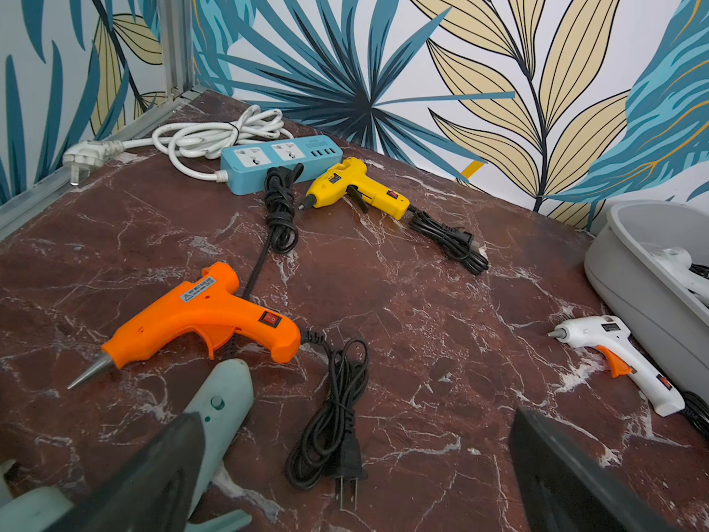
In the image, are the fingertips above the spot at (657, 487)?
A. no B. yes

B.

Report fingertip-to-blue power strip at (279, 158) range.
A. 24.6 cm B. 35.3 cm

B.

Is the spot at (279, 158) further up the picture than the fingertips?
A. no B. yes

B.

